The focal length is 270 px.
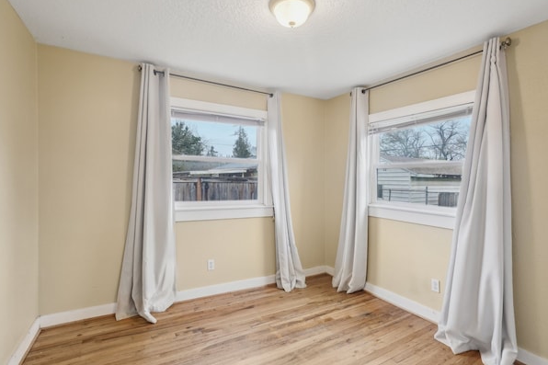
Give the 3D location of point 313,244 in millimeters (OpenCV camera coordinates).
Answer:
(550, 861, 3840)

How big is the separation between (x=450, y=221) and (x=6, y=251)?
3.40 meters

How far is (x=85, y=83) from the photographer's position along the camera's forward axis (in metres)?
2.52

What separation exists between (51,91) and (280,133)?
7.46 feet

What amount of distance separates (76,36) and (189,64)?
92 cm

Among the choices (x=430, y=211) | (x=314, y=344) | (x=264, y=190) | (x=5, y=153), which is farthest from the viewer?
(x=264, y=190)

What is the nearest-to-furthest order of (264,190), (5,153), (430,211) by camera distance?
(5,153) → (430,211) → (264,190)

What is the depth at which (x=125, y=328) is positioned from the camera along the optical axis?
2.44 metres

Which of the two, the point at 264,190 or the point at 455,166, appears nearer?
the point at 455,166

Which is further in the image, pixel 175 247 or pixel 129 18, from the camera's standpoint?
pixel 175 247

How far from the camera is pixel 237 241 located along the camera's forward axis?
129 inches

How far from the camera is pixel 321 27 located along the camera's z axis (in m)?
2.03

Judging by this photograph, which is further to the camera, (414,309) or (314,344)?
(414,309)

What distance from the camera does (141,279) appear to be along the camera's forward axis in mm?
2649

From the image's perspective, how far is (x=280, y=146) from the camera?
11.2 feet

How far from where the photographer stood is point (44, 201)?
240cm

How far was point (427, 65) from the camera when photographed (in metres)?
2.65

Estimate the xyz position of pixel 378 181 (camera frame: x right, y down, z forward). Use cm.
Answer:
(126, -1, 329)

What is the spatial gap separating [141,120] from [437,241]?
3.05 m

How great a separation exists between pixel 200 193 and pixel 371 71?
7.58 ft

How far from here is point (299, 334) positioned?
2.38m

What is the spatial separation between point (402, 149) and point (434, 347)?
6.15ft

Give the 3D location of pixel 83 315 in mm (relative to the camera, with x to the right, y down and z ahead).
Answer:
(-1749, 1221, 2538)
